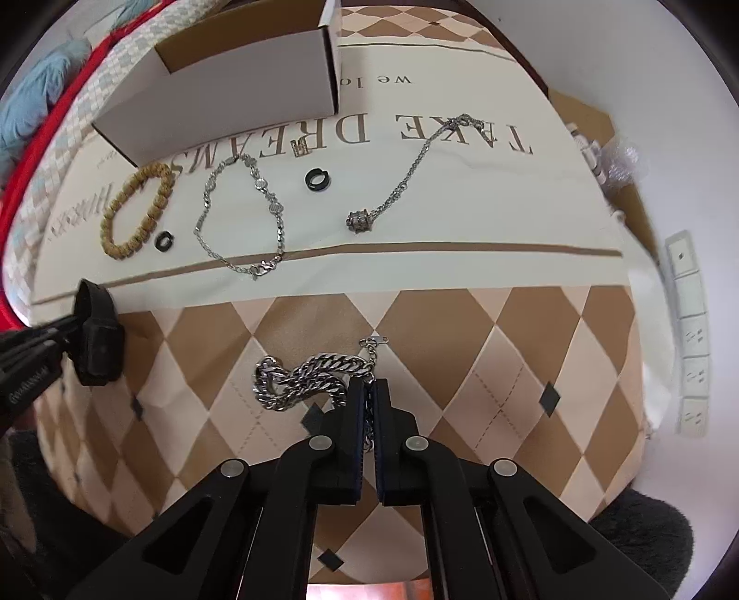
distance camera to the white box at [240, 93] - 13.0 cm.
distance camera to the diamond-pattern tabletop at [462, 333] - 13.8 cm.
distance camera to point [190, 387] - 13.6 cm.
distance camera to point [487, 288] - 14.1 cm.
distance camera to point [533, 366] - 13.3 cm.
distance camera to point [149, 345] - 14.0 cm.
